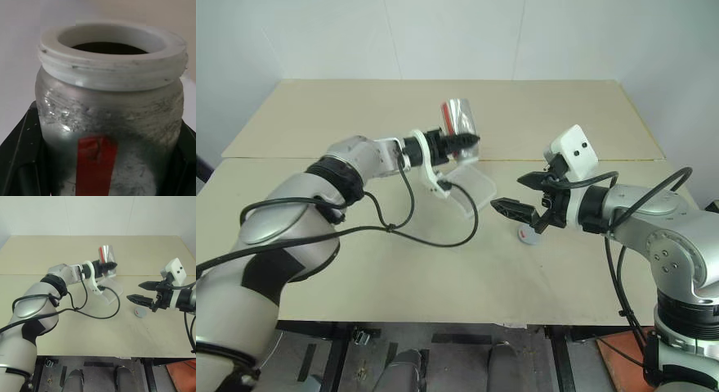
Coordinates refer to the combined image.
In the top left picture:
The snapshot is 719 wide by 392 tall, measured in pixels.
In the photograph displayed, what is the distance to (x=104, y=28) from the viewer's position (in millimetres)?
71

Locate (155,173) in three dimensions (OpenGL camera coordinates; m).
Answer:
(0.017, -0.022, -0.067)

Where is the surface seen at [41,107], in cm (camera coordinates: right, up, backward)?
(-1.6, -0.3, -6.2)

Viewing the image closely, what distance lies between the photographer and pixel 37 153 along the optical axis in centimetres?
6.0

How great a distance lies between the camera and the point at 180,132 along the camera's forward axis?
0.243 ft

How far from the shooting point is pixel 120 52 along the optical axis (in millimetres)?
74

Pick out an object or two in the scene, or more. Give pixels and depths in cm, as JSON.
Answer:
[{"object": "jar", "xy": [109, 132], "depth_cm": 5.7}]

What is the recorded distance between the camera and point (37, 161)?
6.0 centimetres

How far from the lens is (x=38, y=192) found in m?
0.064

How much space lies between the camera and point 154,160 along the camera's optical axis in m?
0.064

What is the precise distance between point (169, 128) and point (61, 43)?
38 millimetres

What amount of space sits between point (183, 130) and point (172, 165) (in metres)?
0.013

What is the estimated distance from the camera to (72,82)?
2.16 inches
